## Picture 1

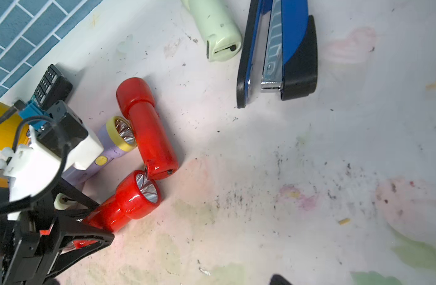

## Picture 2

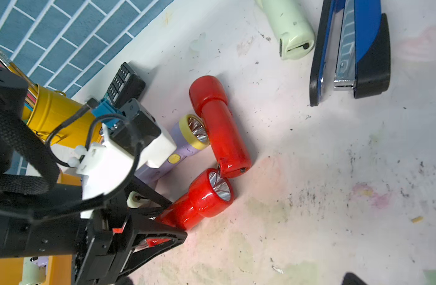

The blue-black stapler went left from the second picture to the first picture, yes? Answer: yes
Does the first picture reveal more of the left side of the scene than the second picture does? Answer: no
